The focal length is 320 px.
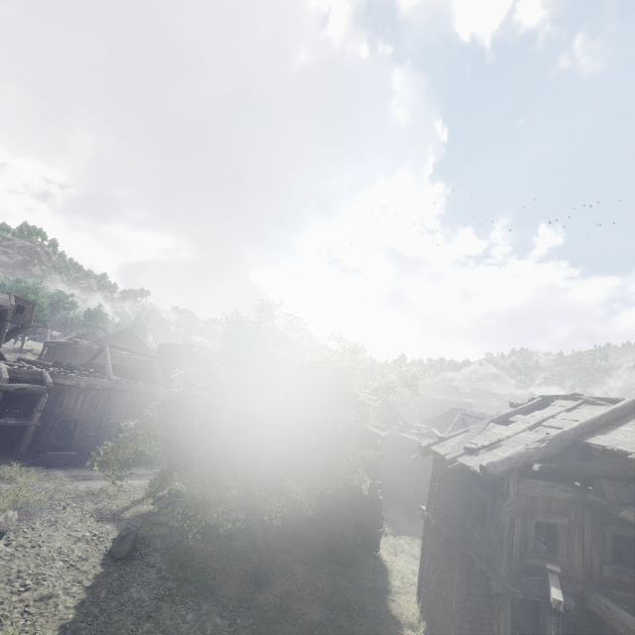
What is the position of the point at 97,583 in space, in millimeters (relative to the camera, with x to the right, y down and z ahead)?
(-7576, 9184, 10945)

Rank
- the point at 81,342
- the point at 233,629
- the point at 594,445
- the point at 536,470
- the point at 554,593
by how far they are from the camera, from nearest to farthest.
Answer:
1. the point at 554,593
2. the point at 594,445
3. the point at 233,629
4. the point at 536,470
5. the point at 81,342

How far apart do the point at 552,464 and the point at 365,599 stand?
910 centimetres

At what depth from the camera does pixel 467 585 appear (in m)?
11.3

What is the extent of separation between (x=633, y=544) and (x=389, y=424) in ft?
94.9

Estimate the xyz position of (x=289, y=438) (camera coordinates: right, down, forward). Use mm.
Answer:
(-1133, 4832, 12727)

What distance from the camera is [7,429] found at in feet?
71.6

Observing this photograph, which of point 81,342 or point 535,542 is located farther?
point 81,342

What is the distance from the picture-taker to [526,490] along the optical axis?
32.3 feet

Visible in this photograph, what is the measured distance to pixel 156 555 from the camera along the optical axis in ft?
43.7

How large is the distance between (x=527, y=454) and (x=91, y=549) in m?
16.6

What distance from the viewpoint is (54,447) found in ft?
80.2

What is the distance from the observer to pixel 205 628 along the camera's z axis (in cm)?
1015

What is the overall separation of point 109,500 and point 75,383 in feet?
38.9

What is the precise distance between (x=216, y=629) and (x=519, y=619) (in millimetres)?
12600

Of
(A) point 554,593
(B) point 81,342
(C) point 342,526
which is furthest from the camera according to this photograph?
(B) point 81,342

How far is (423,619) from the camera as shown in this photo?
1285 cm

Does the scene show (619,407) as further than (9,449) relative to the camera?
No

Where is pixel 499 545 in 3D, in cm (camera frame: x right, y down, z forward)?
(558, 698, 973)

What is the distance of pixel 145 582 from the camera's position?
1150cm

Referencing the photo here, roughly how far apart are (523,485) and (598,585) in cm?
349

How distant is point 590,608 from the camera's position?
9102 millimetres

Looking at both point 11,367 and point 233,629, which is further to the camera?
point 11,367
